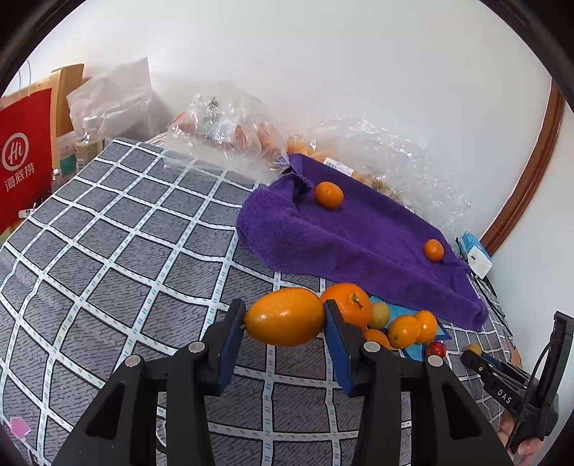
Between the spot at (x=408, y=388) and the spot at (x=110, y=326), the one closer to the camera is the spot at (x=408, y=388).
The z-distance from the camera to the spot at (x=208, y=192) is 8.8 inches.
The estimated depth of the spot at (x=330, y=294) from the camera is 6.1 inches.
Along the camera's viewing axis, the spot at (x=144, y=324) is 4.2 inches out.
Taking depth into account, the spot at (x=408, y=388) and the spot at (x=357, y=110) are 20.0 inches apart.
